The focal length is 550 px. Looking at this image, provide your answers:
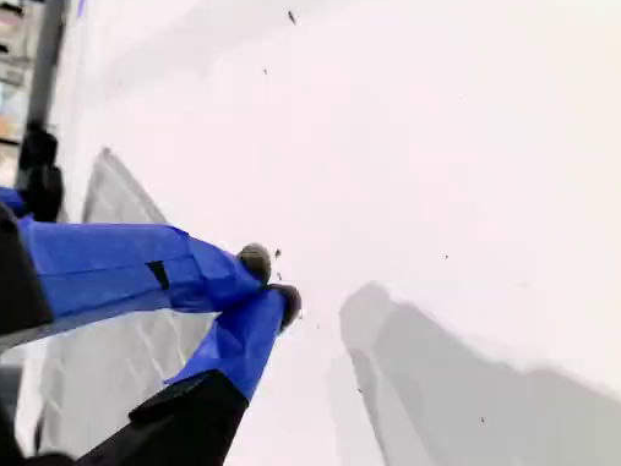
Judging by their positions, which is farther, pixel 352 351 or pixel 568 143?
pixel 352 351

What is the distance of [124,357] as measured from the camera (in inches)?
13.27

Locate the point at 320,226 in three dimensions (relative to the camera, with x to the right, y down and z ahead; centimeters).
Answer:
(0.3, -0.2, 18.1)

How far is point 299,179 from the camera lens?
7.70 inches

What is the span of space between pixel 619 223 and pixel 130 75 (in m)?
0.403

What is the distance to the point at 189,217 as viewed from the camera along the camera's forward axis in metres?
0.281

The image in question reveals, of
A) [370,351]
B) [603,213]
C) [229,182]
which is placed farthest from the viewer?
[229,182]

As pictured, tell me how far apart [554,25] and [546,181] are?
0.033 m

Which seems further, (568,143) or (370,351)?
(370,351)

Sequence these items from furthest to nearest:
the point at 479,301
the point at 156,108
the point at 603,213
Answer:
the point at 156,108 → the point at 479,301 → the point at 603,213

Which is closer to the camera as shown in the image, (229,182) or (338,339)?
(338,339)

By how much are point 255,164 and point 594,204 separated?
0.145 meters

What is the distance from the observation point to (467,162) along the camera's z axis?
13.2 centimetres

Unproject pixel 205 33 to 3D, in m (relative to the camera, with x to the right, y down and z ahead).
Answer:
(-0.057, -0.107, 0.300)

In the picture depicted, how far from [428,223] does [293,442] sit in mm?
86

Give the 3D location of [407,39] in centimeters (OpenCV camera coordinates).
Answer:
(2.7, -5.4, 15.7)

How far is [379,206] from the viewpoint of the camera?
15.7cm

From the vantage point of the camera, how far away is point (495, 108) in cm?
12.7

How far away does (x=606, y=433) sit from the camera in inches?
3.81

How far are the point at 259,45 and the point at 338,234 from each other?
0.110 metres

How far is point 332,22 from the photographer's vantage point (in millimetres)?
191

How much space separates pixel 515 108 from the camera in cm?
12.2

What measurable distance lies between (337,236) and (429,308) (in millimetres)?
45
